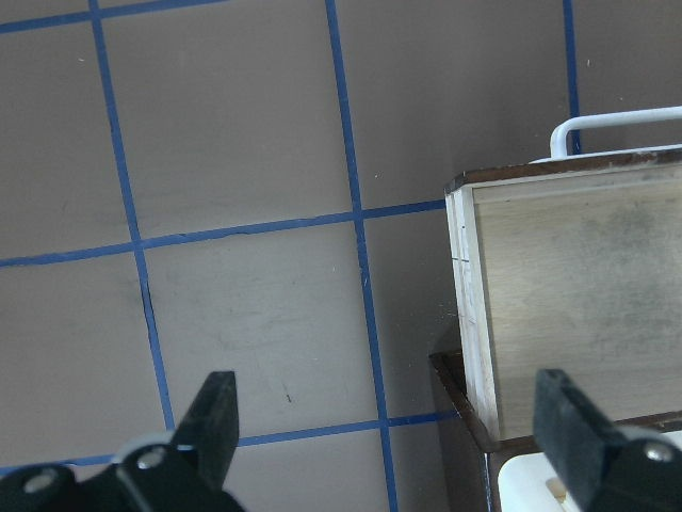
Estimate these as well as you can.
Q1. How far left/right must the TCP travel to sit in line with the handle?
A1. Right by 14.5 cm.

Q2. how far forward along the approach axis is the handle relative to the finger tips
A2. 24.9 cm.

